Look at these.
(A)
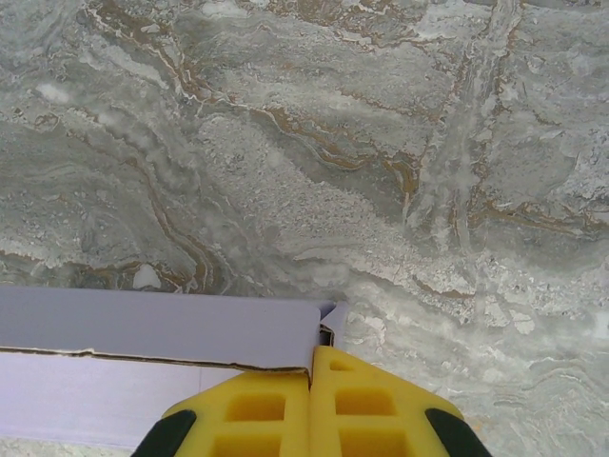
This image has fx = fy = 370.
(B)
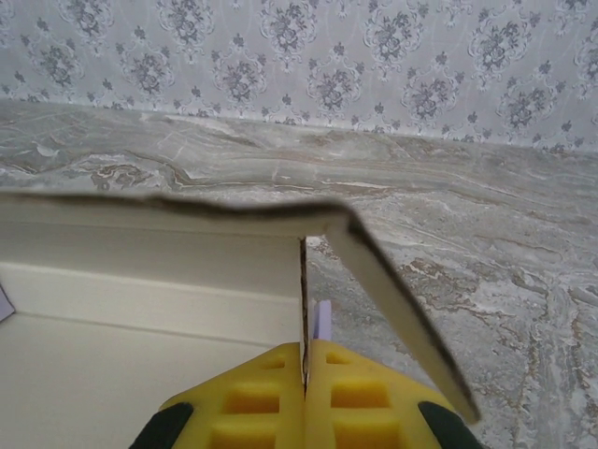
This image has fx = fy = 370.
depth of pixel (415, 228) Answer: Approx. 31.0 cm.
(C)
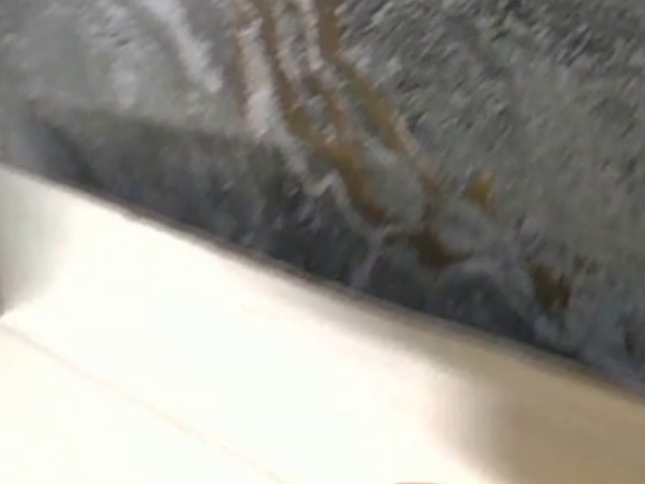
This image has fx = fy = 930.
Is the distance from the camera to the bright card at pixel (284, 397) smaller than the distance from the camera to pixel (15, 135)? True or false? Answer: True.
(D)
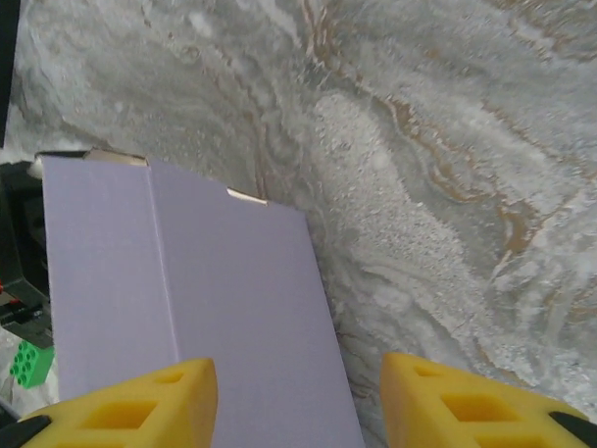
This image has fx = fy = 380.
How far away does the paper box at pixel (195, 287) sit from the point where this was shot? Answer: Approx. 15.7 cm.
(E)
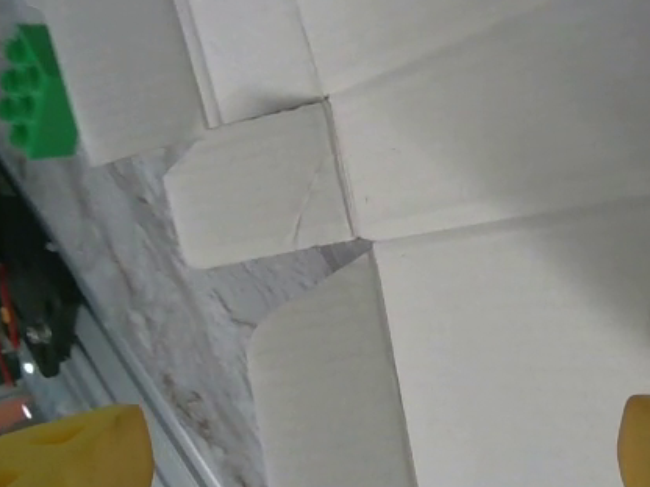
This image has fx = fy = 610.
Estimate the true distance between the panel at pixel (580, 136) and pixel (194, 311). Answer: Approx. 16.1 cm.
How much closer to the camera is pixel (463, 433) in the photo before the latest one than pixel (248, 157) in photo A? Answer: 21.7 cm.
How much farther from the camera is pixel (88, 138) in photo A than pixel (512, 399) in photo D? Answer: 22.7 cm.
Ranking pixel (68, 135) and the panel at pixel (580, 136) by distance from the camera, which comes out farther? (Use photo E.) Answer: Pixel (68, 135).
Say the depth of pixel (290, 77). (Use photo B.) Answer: Approx. 43.7 cm.
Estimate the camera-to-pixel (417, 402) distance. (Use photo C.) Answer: Approx. 11.5 cm.
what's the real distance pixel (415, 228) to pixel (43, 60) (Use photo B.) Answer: Approx. 48.7 cm.
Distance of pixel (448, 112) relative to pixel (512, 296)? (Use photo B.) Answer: Approx. 26.8 cm.
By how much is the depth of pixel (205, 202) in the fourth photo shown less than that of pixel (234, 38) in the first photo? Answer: 10.9 cm.
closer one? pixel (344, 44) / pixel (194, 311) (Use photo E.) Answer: Pixel (344, 44).
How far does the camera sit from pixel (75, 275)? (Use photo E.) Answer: Approx. 31.1 cm.
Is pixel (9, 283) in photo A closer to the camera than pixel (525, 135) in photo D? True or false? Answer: False.
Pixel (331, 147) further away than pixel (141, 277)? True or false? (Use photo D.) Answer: True.
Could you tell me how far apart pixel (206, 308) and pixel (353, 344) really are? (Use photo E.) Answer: Approx. 7.4 cm.
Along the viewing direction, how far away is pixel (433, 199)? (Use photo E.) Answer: Approx. 13.9 cm.
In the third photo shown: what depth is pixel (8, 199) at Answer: Approx. 15.7 cm.
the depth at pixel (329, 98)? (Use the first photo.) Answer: Approx. 27.4 cm.
